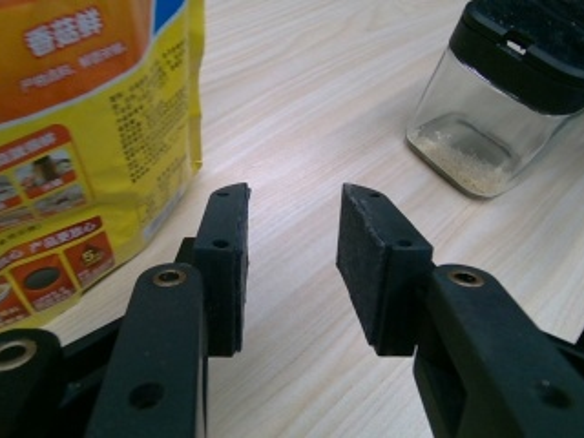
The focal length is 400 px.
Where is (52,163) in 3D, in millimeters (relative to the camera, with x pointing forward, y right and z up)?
(108, -68, 16)

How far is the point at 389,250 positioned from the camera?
8.2 cm

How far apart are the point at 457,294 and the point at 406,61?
11.90 inches

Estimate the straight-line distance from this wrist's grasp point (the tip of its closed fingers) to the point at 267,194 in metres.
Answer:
0.113

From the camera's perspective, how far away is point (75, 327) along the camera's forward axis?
162 mm

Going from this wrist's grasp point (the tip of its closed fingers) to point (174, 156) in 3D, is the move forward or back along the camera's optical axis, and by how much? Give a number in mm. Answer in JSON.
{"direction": "forward", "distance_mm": 49}

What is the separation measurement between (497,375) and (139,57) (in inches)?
4.56

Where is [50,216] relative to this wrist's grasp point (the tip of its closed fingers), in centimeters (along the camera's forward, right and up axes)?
(1.1, -8.1, 0.3)

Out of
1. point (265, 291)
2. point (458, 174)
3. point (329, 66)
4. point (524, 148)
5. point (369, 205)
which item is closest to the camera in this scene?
point (369, 205)

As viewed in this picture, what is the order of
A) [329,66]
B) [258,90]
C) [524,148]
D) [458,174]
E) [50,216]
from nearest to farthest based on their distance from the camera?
1. [50,216]
2. [524,148]
3. [458,174]
4. [258,90]
5. [329,66]

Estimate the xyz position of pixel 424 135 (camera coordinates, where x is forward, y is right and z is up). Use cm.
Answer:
(24.8, 8.1, 5.1)

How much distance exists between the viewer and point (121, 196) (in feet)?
0.462

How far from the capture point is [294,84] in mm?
288

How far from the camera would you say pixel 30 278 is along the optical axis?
13.7 centimetres

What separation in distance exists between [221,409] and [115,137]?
0.109 metres

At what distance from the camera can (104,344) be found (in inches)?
2.71

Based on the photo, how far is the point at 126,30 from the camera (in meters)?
0.105

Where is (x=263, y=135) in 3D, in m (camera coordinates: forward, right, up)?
(0.251, -0.018, 0.053)

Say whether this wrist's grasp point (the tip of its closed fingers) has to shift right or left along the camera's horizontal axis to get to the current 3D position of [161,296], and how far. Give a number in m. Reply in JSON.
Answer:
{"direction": "left", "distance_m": 0.026}

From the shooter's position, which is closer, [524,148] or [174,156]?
[174,156]

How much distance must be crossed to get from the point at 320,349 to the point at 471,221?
0.123 metres

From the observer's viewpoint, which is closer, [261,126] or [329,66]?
[261,126]

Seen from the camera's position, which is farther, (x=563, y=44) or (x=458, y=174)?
(x=458, y=174)

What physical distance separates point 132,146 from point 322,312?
0.111 meters

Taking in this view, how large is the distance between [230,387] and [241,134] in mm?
151

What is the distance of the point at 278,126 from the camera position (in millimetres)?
258

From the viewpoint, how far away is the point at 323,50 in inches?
12.68
